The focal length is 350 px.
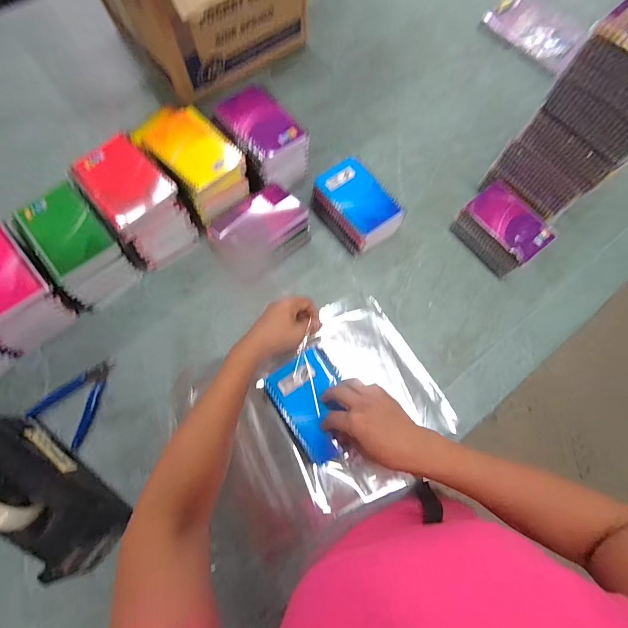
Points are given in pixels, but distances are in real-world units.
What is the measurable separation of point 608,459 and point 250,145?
6.559 feet

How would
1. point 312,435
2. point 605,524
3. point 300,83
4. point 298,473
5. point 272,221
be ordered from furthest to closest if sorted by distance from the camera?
point 300,83, point 272,221, point 298,473, point 312,435, point 605,524

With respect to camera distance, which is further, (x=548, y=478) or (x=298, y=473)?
(x=298, y=473)

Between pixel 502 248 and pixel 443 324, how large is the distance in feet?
0.497

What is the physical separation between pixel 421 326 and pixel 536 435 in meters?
1.162

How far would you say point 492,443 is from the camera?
52.27 inches

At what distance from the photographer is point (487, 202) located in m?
0.534

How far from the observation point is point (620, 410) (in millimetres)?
1521

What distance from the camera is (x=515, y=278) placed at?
1.885ft

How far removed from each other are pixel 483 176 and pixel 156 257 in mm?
579

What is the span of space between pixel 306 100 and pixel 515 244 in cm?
48.8

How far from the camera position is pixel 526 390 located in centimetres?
135.1

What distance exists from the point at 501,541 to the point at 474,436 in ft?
3.858

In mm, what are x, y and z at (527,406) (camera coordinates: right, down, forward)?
(854, 369, 1341)

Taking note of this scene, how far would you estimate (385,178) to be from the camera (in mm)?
632

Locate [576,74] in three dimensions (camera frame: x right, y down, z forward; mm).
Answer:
(314, -285, 401)

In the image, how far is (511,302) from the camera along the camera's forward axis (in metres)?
0.563

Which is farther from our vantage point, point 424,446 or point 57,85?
point 57,85

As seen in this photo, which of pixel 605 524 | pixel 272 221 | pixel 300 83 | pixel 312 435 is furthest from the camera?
pixel 300 83

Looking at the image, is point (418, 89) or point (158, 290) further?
point (418, 89)

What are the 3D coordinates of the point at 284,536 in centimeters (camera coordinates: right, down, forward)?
(-3.8, 29.2, 45.3)

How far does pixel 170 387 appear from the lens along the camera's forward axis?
51.7cm

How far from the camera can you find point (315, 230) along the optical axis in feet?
1.960
